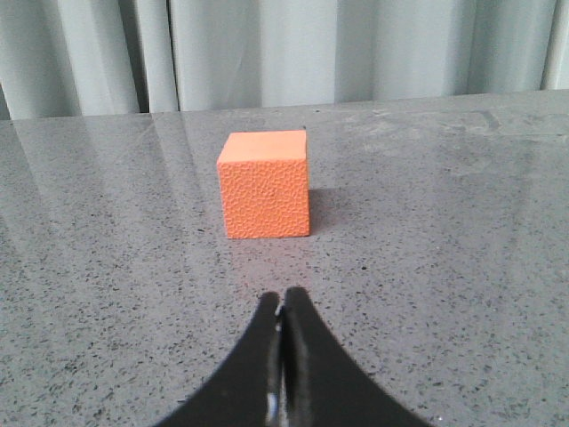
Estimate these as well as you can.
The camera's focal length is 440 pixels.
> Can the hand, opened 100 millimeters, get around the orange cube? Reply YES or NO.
YES
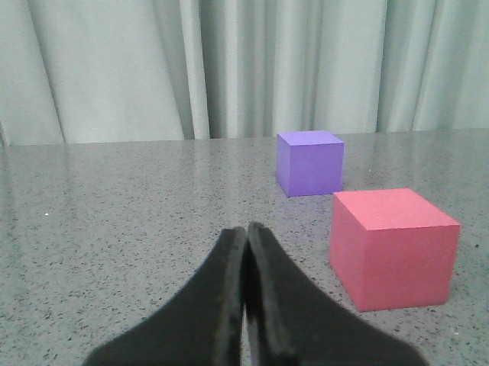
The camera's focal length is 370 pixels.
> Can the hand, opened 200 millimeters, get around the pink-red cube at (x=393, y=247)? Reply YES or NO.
YES
